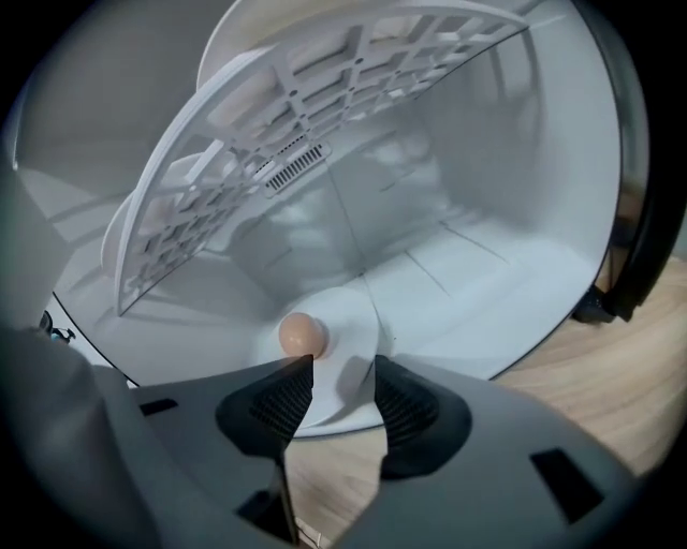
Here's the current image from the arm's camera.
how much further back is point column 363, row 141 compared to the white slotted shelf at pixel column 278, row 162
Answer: The extra depth of point column 363, row 141 over the white slotted shelf at pixel column 278, row 162 is 3.2 cm.
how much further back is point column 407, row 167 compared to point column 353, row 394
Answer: The extra depth of point column 407, row 167 over point column 353, row 394 is 7.8 cm.
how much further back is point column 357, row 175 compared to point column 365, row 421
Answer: The extra depth of point column 357, row 175 over point column 365, row 421 is 9.8 cm.
